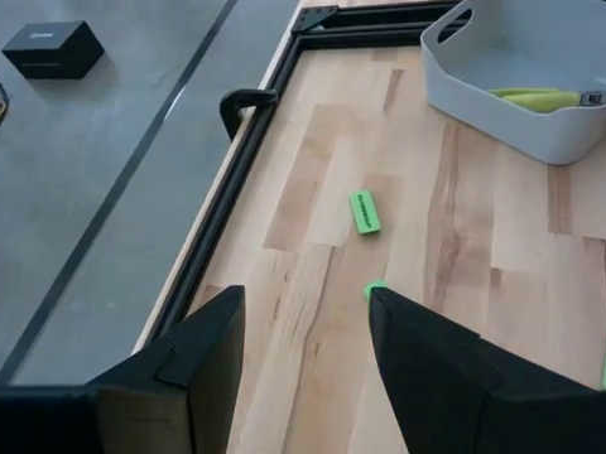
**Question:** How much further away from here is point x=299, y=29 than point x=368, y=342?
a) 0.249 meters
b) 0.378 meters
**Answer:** a

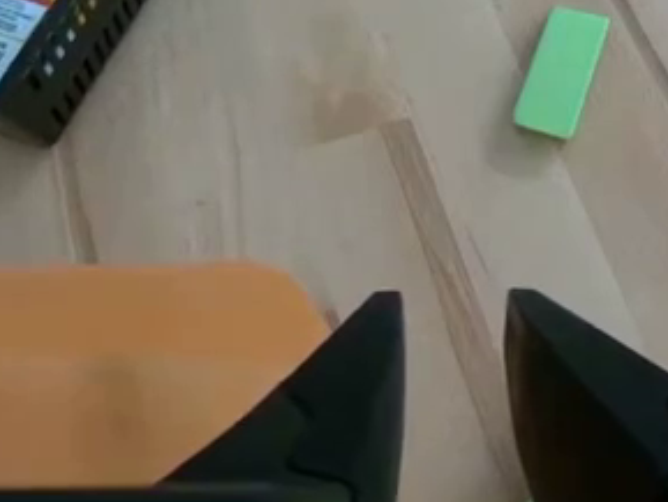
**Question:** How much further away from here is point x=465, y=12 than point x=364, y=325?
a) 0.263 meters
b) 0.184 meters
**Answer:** b

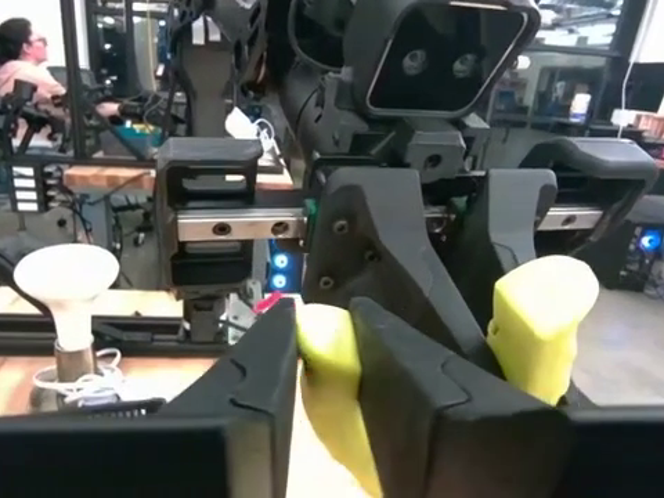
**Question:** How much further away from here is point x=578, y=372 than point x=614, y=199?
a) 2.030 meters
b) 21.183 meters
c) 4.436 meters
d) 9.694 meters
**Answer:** a

